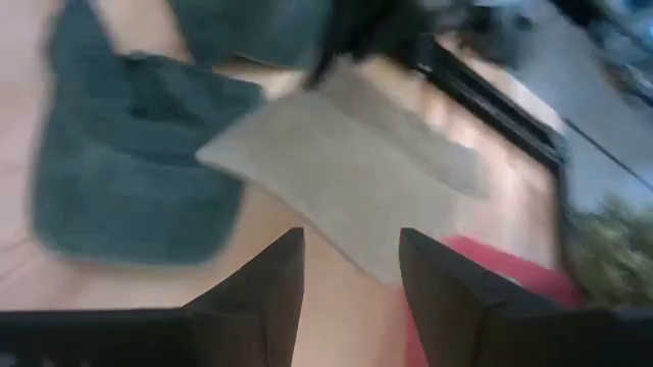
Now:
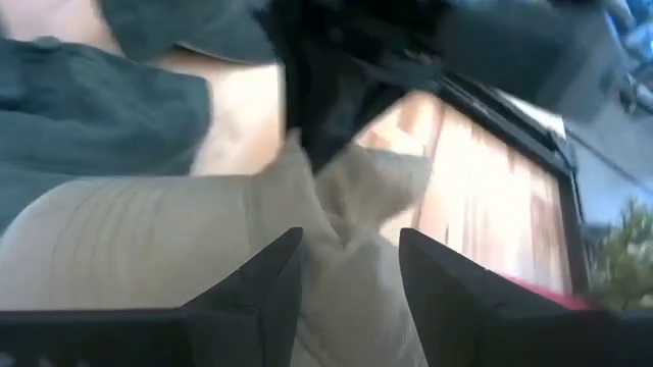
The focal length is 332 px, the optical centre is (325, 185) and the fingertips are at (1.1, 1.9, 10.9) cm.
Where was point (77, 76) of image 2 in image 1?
[166, 86]
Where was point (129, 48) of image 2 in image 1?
[198, 58]
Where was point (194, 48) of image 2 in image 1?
[247, 56]
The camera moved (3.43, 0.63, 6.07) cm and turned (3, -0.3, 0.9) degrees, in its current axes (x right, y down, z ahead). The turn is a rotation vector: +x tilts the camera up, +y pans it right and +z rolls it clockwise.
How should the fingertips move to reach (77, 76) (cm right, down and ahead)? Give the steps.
Same point in image 1: (166, 86)
Lens distortion: small
Without the rotation = (166, 86) rotated by (-3, 0.3, -0.9) degrees = (169, 107)
Disparity in x = 169 - 77 = 92 px
Pixels from centre = 169 - 325 = -156 px
Depth = (focal length × move right - pixels from centre × move ahead) / disparity = (332 × 3.43 - (-156) × 6.07) / 92 = (1138.76 - (-946.92)) / 92 = 2085.68 / 92 = 22.7 cm
Right of the camera ≈ -17.2 cm
Down from the camera ≈ -7.5 cm
Offset = (right, down, depth) - fingertips = (-17.2, -7.5, 22.7) - (1.1, 1.9, 10.9) = (-18.3, -9.4, 11.8) cm
If I closed now, would that point be between the fingertips? no
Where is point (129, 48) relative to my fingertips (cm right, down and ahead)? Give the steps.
Same point in image 1: (198, 58)
Lens distortion: small
Without the rotation = (198, 58) rotated by (-3, 0.3, -0.9) degrees = (200, 80)
Disparity in x = 200 - 129 = 71 px
Pixels from centre = 200 - 325 = -125 px
Depth = (focal length × move right - pixels from centre × move ahead) / disparity = (332 × 3.43 - (-125) × 6.07) / 71 = (1138.76 - (-758.75)) / 71 = 1897.51 / 71 = 26.7 cm
Right of the camera ≈ -15.9 cm
Down from the camera ≈ -11.2 cm
Offset = (right, down, depth) - fingertips = (-15.9, -11.2, 26.7) - (1.1, 1.9, 10.9) = (-17.0, -13.1, 15.8) cm
If I closed now, would that point be between the fingertips? no
